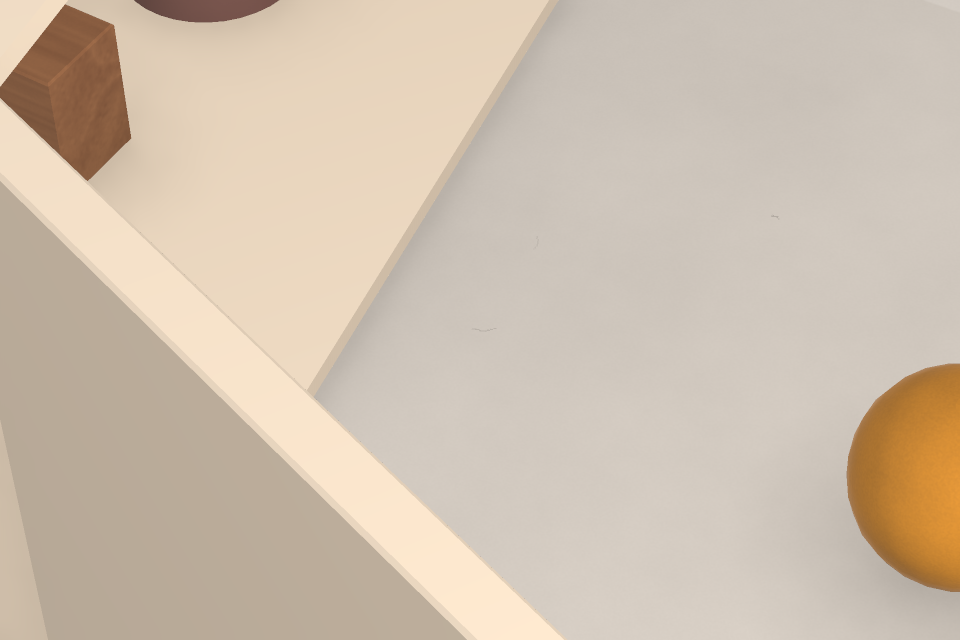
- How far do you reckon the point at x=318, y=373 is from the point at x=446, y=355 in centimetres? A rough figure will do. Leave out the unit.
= 4
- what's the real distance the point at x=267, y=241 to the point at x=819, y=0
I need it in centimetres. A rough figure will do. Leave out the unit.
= 22
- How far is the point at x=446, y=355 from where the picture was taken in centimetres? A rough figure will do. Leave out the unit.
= 91
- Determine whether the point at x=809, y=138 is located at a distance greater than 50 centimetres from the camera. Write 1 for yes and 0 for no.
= 1
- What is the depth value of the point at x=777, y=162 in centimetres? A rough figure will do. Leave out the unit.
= 97
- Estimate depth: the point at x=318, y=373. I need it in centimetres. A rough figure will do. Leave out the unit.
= 90
